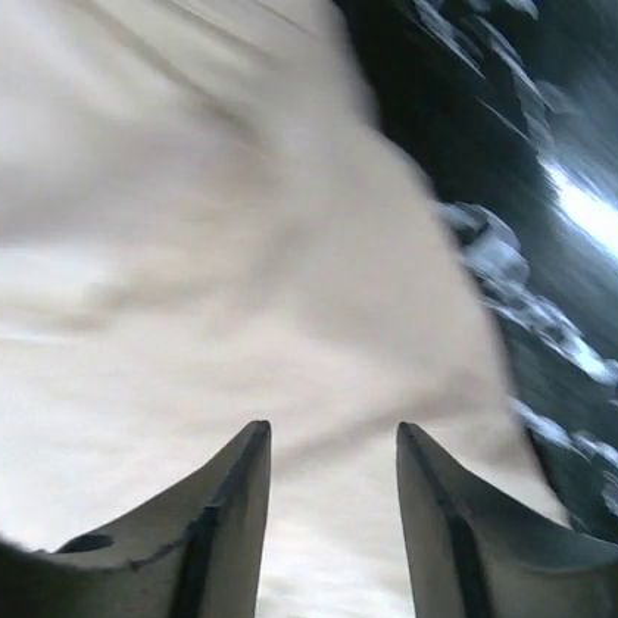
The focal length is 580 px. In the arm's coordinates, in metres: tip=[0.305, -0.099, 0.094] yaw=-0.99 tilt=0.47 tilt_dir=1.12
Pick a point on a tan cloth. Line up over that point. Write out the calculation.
Tan cloth: at (147, 234)
Where the gripper would land: (387, 317)
Gap right in the picture ~ -0.094 m
Gap up in the picture ~ 0.027 m
Picture right, in the arm's axes = (cos(yaw), sin(yaw)) = (cos(-0.99), sin(-0.99)) = (0.549, -0.836)
Picture up, in the arm's axes = (-sin(yaw), cos(yaw)) = (0.836, 0.549)
Move = gap right * picture right + gap up * picture up = -0.094 * (0.549, -0.836) + 0.027 * (0.836, 0.549) = (-0.029, 0.093) m
Goal = tip + move = (0.305, -0.099) + (-0.029, 0.093) = (0.276, -0.006) m
Length of the move = sqrt((-0.029)**2 + 0.093**2) = 0.097 m
Lined up to begin with (within 0.02 m)? 0.097 >= 0.02, so no
